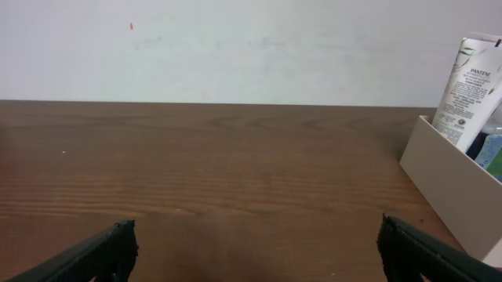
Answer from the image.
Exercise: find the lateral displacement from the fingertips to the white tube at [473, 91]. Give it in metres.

0.274 m right.

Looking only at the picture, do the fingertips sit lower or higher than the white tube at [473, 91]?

Lower.

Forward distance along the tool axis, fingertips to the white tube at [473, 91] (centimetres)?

23.9 cm.

